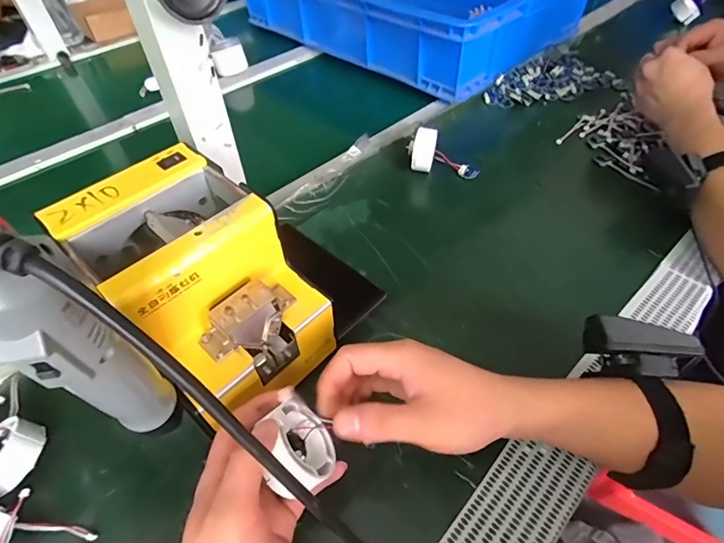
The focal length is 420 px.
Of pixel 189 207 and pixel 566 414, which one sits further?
pixel 189 207

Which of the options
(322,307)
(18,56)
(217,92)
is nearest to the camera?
(322,307)

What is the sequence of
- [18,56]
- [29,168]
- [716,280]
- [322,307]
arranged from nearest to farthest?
[322,307] < [716,280] < [29,168] < [18,56]

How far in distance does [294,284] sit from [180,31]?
0.22 m

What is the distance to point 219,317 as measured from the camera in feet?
0.96

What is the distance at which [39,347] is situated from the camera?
14.4 centimetres

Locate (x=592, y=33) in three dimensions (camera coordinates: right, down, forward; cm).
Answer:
(46.8, -48.3, 84.1)

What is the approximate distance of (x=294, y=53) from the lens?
0.83m

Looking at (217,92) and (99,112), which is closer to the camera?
(217,92)

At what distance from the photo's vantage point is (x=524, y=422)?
26.7 centimetres

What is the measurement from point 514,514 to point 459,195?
358mm

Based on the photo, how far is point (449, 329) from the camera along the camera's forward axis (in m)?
0.40

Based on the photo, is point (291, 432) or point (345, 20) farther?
point (345, 20)

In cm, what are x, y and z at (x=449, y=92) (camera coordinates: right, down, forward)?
(13.6, -28.0, 65.0)

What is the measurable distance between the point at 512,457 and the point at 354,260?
247 millimetres

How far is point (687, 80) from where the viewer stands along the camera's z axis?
20.05 inches

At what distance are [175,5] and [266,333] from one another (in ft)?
0.79

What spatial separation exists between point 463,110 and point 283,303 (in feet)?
1.58

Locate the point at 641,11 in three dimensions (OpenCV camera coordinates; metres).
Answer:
(0.605, -0.563, 0.898)

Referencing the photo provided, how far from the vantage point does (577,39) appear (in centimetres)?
80.1

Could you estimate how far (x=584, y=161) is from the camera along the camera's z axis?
57.9cm

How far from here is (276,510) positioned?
0.877 ft

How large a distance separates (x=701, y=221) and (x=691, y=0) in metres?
0.73
